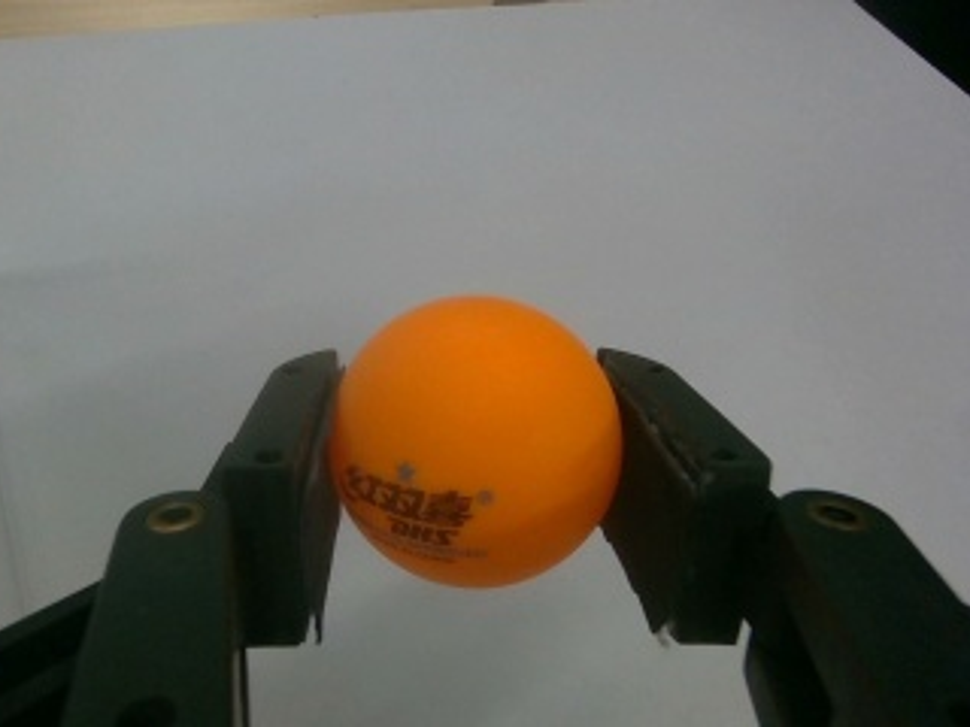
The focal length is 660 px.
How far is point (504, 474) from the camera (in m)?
0.069
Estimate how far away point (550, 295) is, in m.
0.248
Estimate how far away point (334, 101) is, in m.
0.281
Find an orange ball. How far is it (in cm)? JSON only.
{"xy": [477, 425], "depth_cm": 6.9}
